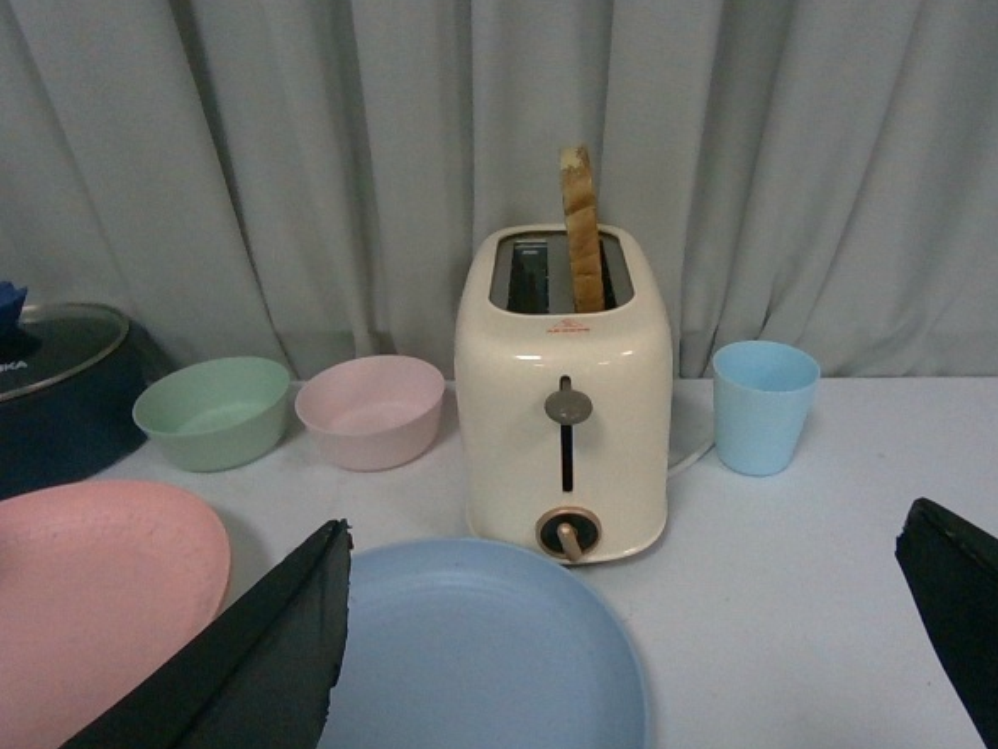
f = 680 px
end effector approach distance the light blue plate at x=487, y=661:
16.8 centimetres.
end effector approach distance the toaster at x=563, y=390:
22.7 centimetres.
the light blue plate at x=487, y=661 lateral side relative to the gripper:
Left.
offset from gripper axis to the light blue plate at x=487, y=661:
4.0 centimetres to the left; 25.8 centimetres down.
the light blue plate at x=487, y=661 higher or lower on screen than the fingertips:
Lower.
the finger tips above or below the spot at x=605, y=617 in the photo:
Above.
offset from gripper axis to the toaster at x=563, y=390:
0.2 centimetres to the right; 11.6 centimetres down.
